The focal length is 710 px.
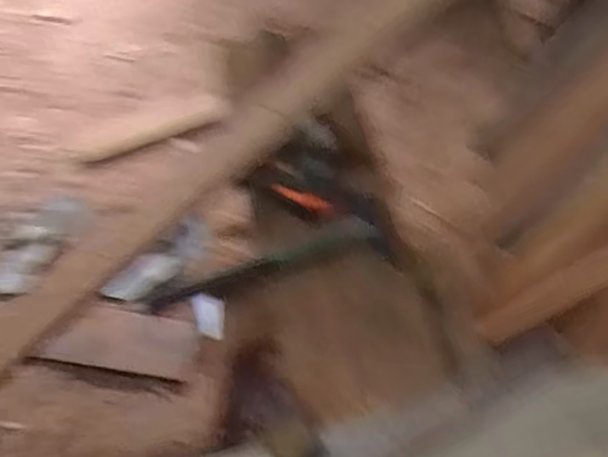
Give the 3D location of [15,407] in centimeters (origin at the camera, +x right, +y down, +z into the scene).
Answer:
(-53.5, 33.2, 132.6)

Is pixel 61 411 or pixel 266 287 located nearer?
pixel 266 287

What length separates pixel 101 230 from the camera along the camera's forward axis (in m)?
1.492

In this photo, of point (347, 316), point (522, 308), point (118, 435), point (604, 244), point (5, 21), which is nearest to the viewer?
point (347, 316)

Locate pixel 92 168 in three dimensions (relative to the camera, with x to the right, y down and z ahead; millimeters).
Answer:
(-457, -130, 1546)

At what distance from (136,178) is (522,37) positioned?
93.3cm

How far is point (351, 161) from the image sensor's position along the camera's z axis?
0.837 metres

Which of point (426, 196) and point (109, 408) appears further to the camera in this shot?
point (426, 196)

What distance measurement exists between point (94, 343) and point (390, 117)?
0.808 metres

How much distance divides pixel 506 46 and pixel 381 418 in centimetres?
125.6

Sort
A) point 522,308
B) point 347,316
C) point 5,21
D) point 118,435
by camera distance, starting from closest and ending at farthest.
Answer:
point 347,316
point 522,308
point 118,435
point 5,21

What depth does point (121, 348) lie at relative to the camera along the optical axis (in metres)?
1.382

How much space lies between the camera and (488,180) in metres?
1.693

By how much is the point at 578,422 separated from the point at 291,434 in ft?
0.841

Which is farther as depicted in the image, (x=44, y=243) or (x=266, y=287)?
(x=44, y=243)

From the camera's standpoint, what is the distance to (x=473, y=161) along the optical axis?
1717mm

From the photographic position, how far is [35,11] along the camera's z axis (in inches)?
66.96

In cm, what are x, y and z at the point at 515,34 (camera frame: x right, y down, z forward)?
(49.0, -44.9, 162.9)

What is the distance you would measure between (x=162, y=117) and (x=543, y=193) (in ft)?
2.802

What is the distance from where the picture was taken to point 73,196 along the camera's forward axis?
5.016 ft

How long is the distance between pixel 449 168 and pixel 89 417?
976 mm

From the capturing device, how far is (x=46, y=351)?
1.357 m

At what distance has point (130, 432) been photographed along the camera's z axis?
4.419 feet
